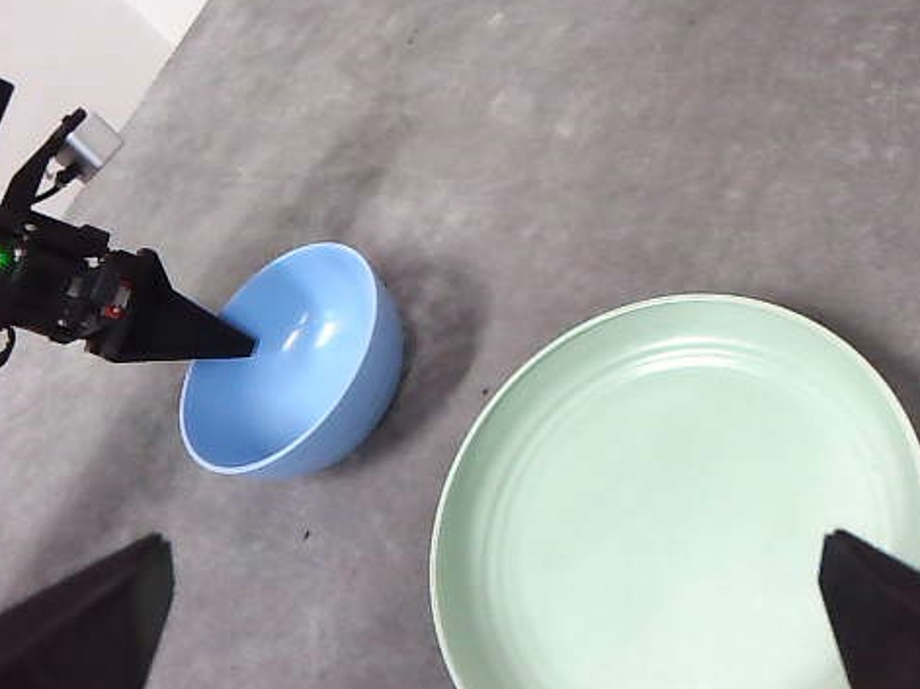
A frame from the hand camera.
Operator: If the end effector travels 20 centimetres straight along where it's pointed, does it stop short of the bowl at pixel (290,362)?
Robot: Yes.
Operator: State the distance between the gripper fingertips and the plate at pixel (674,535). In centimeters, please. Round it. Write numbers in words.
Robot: Twenty-four centimetres.
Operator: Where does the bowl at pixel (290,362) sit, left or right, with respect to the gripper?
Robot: Left.
